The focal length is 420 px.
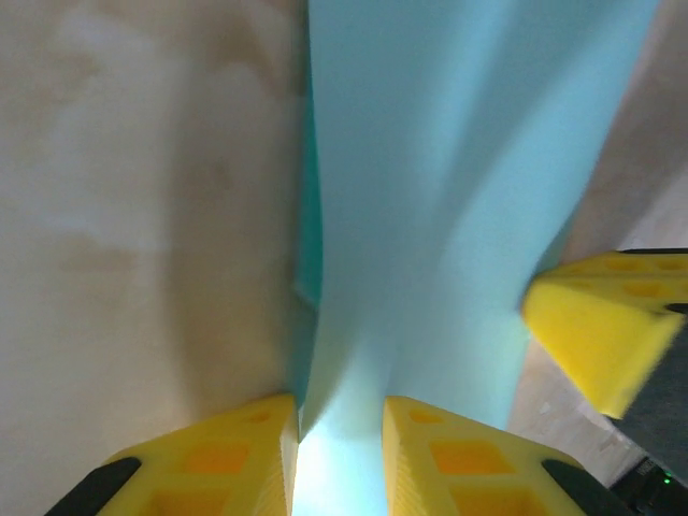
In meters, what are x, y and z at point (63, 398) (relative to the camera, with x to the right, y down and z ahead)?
(-0.043, 0.022, 0.066)

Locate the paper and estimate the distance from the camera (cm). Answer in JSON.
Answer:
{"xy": [452, 194], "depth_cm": 9.6}

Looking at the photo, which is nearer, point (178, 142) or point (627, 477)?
point (178, 142)

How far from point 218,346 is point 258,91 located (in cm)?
4.5

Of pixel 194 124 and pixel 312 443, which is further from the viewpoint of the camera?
pixel 312 443

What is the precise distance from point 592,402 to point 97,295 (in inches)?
4.75

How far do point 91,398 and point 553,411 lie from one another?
7.51 inches

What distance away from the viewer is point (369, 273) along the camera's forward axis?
0.299 ft

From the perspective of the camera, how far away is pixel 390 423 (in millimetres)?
82

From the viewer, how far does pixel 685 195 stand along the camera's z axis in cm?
18.2

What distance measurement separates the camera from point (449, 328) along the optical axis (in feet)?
0.380

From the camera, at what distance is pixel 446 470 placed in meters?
0.071

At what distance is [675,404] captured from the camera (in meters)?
0.103

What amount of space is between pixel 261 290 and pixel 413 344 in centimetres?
4.8

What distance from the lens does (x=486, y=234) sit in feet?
0.358

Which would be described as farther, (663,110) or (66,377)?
(663,110)

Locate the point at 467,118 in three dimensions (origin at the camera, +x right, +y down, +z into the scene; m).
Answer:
(0.028, -0.030, 0.090)

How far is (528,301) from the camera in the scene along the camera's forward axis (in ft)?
0.431
